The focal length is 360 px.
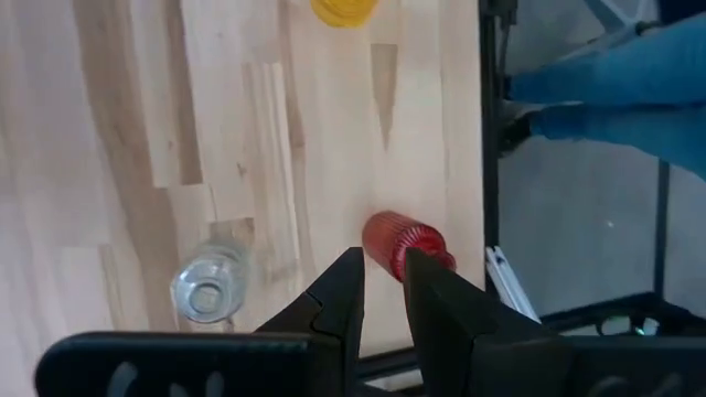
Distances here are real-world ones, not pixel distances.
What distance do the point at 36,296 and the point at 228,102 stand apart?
25.4 cm

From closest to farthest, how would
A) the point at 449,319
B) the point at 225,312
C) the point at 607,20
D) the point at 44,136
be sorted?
the point at 449,319, the point at 225,312, the point at 44,136, the point at 607,20

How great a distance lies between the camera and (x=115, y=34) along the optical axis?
319 mm

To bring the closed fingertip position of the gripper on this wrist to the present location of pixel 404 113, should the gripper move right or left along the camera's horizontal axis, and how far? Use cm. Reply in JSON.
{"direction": "right", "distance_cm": 4.5}

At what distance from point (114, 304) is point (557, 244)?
1602 millimetres

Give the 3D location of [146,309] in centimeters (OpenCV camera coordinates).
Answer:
(-20.9, 10.8, 35.4)

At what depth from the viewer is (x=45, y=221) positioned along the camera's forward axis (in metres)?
0.323

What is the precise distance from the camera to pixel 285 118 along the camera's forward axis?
0.368 m

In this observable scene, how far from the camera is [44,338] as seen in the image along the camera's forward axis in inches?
13.15

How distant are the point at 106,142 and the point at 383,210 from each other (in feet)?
0.925

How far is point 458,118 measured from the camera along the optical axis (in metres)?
0.420

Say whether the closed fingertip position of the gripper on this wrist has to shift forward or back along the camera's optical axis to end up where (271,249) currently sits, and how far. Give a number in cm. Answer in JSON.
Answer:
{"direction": "forward", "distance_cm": 27.1}

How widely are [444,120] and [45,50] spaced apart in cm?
38.9

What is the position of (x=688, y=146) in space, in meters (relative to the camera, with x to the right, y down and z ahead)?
(0.691, -0.115, 0.733)

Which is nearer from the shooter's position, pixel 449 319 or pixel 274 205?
pixel 449 319

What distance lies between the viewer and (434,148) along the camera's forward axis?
416 mm

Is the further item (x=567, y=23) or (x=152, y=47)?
(x=567, y=23)

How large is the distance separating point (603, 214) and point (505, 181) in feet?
1.795

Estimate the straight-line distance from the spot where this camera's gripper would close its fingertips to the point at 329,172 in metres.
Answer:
0.284

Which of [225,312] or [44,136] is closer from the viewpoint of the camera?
[225,312]

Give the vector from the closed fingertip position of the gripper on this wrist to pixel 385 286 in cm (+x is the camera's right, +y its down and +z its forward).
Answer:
(2.6, 8.0, 31.1)

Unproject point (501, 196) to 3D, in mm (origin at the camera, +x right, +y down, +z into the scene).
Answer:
(577, -19, 1407)

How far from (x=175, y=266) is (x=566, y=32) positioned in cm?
163.3

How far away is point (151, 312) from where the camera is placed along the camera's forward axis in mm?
356

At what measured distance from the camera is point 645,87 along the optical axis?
78.9 centimetres

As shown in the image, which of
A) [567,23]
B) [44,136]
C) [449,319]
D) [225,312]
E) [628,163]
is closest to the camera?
[449,319]

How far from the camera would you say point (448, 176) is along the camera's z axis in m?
0.425
